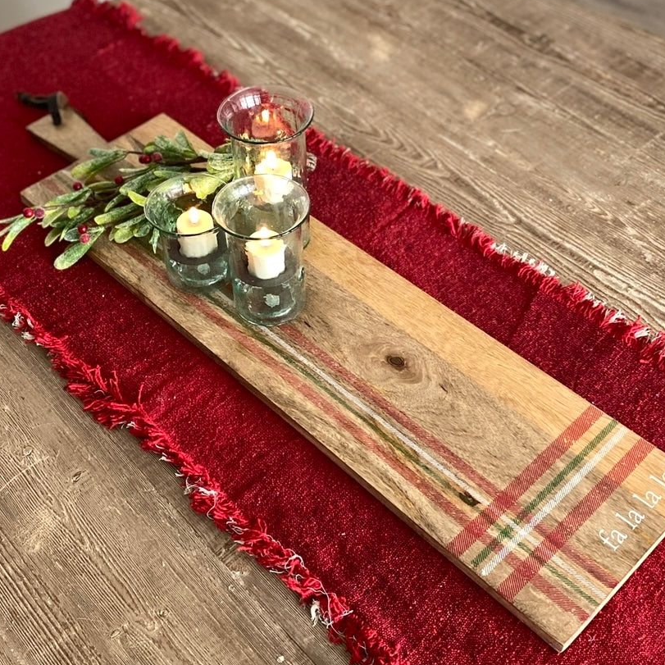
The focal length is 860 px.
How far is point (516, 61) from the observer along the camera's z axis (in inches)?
56.8

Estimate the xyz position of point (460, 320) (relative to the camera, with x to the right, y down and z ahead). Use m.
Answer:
(0.16, -0.02, 1.06)

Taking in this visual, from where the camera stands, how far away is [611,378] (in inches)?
40.4

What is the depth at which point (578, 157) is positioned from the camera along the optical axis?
128cm

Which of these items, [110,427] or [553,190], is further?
[553,190]

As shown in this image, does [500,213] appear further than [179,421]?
Yes

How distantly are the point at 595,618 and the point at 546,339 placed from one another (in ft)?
1.14

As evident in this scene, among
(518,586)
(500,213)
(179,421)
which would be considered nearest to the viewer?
(518,586)

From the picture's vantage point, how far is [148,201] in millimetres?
1070

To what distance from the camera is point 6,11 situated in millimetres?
2198

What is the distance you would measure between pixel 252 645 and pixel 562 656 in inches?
11.9

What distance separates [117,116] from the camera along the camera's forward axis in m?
1.38

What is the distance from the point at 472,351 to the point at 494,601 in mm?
295

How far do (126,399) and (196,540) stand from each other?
0.21 metres

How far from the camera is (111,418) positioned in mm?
1007

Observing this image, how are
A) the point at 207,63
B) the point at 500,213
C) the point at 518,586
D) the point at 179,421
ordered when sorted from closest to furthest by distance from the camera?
the point at 518,586
the point at 179,421
the point at 500,213
the point at 207,63

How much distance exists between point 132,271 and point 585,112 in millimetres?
748

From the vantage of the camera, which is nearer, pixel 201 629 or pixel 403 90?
pixel 201 629

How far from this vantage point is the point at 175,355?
1.07 metres

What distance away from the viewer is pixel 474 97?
1383 mm

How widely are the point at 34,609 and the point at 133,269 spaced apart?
445mm

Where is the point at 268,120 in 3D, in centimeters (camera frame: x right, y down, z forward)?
(-8, -27, 110)

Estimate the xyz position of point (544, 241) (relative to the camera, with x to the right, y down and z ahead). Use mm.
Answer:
(292, -125, 1176)
